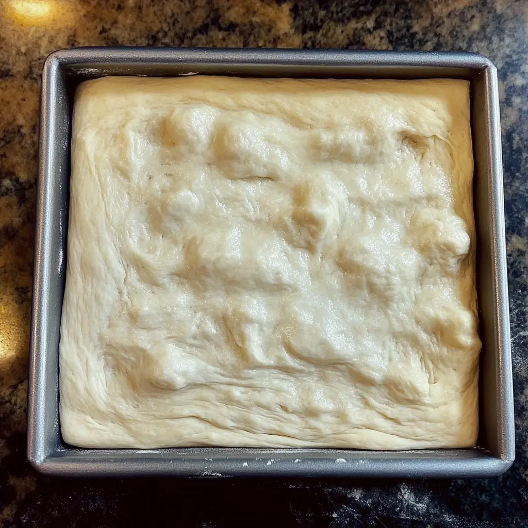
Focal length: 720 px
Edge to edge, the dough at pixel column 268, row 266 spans 21.7 centimetres.
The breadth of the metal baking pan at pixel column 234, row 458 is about 24.5 centimetres.
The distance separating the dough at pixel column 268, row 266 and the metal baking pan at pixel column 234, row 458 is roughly 10.1 centimetres.
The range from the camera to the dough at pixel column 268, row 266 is 37.7 centimetres.
